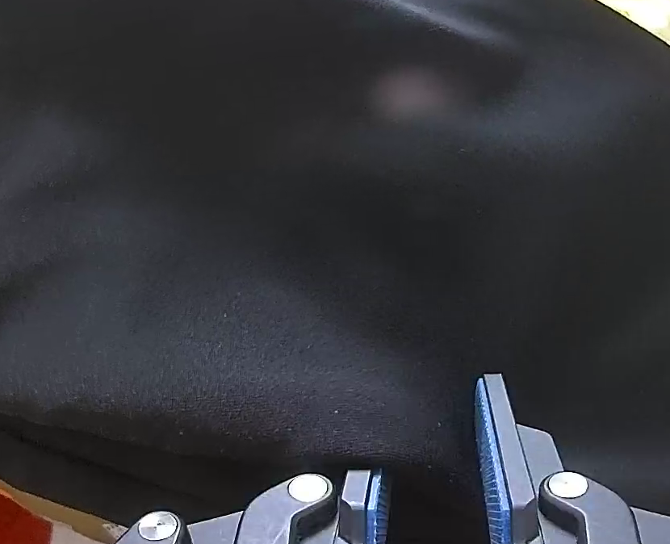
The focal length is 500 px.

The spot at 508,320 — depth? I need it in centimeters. 12.2 centimeters
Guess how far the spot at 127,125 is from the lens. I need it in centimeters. 13.1 centimeters
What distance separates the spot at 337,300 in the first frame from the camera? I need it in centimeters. 12.1 centimeters
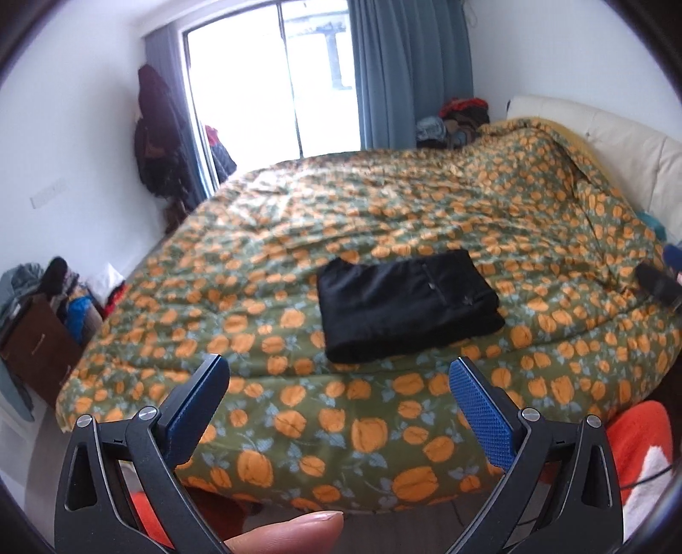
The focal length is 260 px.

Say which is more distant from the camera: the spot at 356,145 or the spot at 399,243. The spot at 356,145
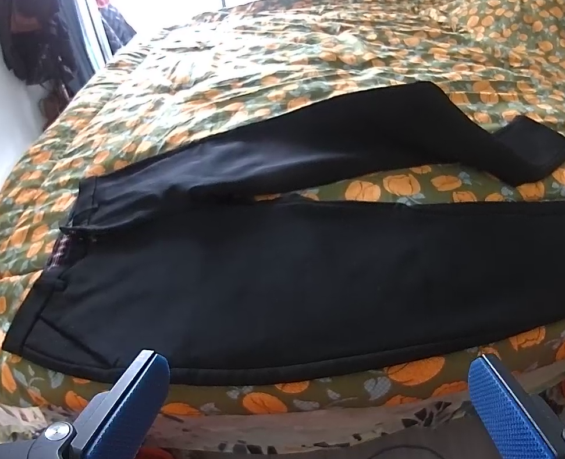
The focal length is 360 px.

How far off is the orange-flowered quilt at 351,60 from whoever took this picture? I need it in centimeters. 83.1 centimeters
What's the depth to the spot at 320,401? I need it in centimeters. 27.8 centimeters
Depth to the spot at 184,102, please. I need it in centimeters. 74.0 centimeters
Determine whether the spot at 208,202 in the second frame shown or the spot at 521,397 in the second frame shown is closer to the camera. The spot at 521,397 in the second frame shown
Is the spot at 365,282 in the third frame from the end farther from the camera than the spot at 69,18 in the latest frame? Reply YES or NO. NO
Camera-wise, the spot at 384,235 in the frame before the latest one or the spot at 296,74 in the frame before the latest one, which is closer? The spot at 384,235 in the frame before the latest one
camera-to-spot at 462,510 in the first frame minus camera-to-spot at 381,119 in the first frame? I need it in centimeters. -3.6 centimeters
